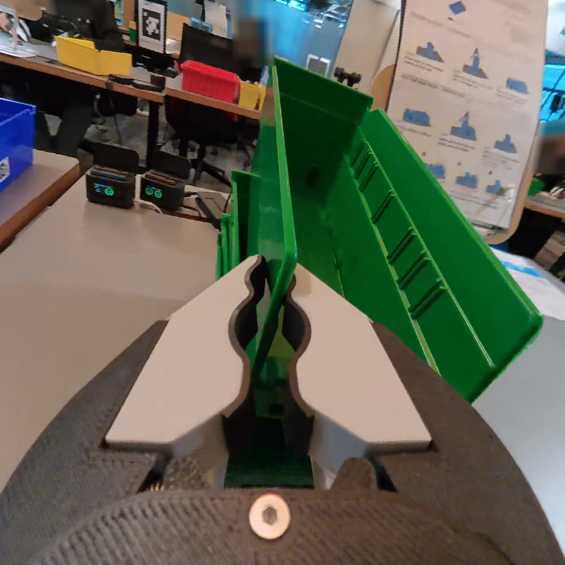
Input: How far into the scene is the green bin at (418, 254), counting from the camera? Tell me briefly.
Output: Approximately 8.3in.
Input: From this vantage point, how far off is the spot at pixel (184, 371)? Tell me briefly.
Output: Approximately 3.1in.
Input: Depth check: which is nearer the camera, the spot at pixel (289, 336) or the spot at pixel (444, 44)? Tell me briefly.
Output: The spot at pixel (289, 336) is closer to the camera.
Input: Could you estimate how much farther the spot at pixel (491, 294) is from the camera than the spot at pixel (493, 490)? Tell me briefly.
Output: By about 4.1in.
Input: In the actual world, the spot at pixel (332, 350) is how far from the green bin at (418, 254)? Tell me briefly.
Output: Roughly 5.8in in a straight line.
Input: What distance separates the spot at pixel (332, 350) from the camera? Tell me briefly.
Output: Maybe 3.3in.
Input: How far away from the viewer does the spot at pixel (86, 280) sit? Tell me briefly.
Output: 16.8in or so.
